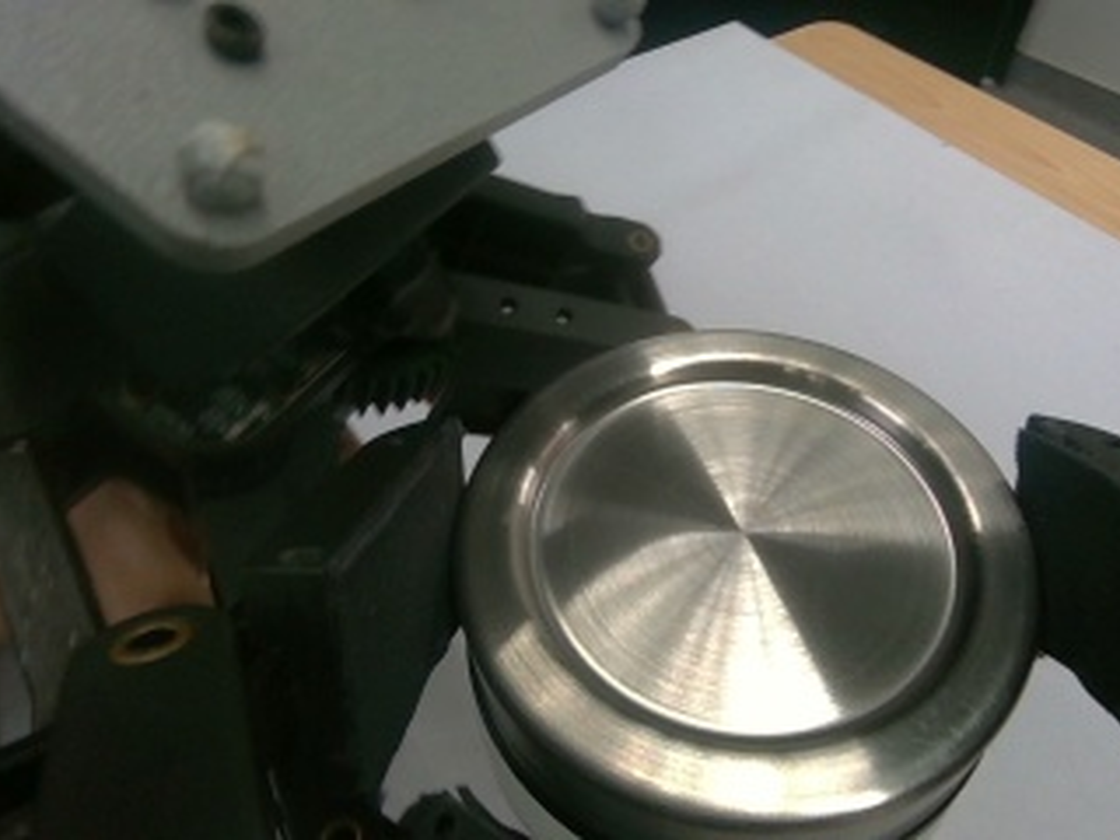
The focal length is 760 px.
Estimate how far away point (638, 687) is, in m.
0.075
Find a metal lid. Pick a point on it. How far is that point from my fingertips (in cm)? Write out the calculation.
Where the fingertips would meet: at (731, 463), depth ~ 11.2 cm
Metal lid: at (747, 561), depth ~ 8.4 cm
Ahead = object depth - fingertip depth = 8.4 - 11.2 = -2.8 cm
Right of the fingertips ~ 0.0 cm
Down from the fingertips ~ 0.9 cm
Total distance = sqrt(ahead**2 + right**2 + down**2) = sqrt((-2.8)**2 + 0.0**2 + 0.9**2) = 2.9 cm
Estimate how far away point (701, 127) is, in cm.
45.0
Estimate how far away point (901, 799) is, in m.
0.070
